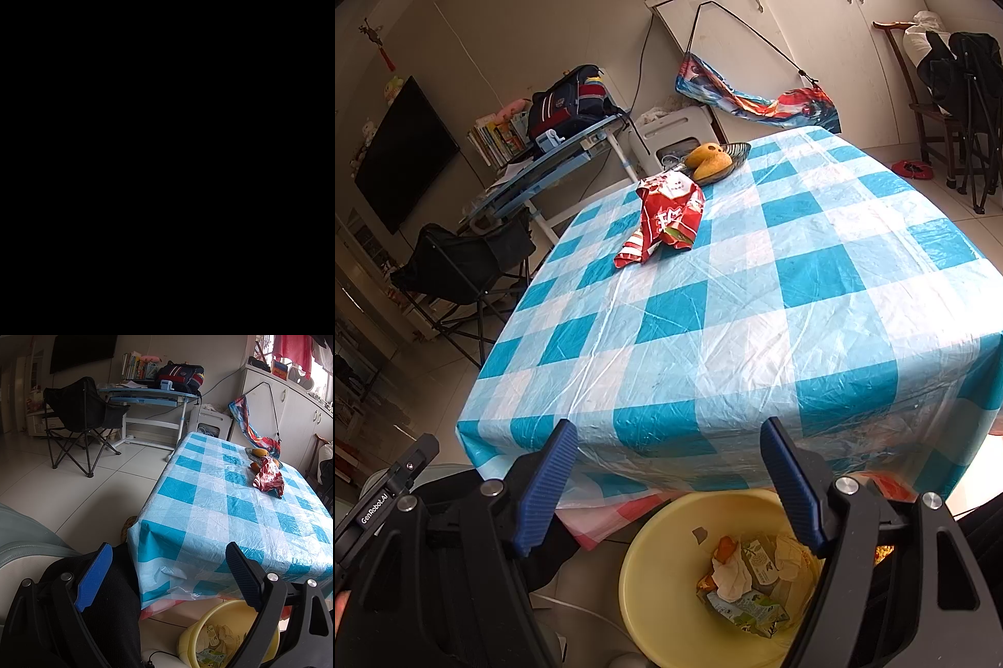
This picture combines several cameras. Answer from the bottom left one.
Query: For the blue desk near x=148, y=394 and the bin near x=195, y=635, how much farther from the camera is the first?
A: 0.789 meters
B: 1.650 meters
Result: A: 0.789 meters
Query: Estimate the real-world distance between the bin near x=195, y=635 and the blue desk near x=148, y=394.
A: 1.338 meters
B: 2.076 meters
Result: A: 1.338 meters
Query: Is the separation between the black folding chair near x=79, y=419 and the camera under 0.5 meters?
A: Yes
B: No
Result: B: No
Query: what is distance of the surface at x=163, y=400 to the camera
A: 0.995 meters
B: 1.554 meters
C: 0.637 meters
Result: A: 0.995 meters
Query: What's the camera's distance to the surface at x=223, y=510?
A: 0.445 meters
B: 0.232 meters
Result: B: 0.232 meters
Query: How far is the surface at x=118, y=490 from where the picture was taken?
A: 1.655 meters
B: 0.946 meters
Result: B: 0.946 meters
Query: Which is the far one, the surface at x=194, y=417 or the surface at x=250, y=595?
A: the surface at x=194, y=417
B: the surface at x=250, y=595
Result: A: the surface at x=194, y=417
